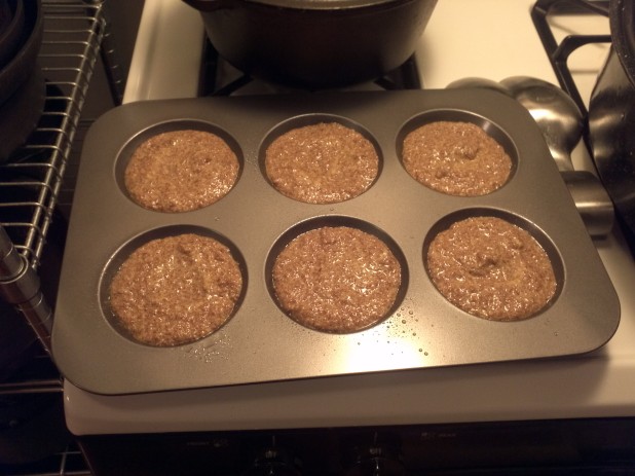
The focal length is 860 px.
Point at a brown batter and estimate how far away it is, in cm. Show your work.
Location: (176, 289)
Opposite edges: (113, 310), (238, 268)
Apparent span = √((238 - 113)² + (310 - 268)²) = 132 px
True span ≈ 8.7 cm
Distance from the camera = focal length · true span / apparent span = 860 · 8.7 / 132 = 56.7 cm
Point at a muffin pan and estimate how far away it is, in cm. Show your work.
Location: (287, 217)
Opposite edges: (65, 258), (587, 238)
Apparent span = √((587 - 65)² + (258 - 238)²) = 522 px
True span ≈ 34.5 cm
Distance from the camera = focal length · true span / apparent span = 860 · 34.5 / 522 = 56.8 cm
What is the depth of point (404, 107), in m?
0.644
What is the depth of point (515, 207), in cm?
59.5
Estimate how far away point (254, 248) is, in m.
0.568
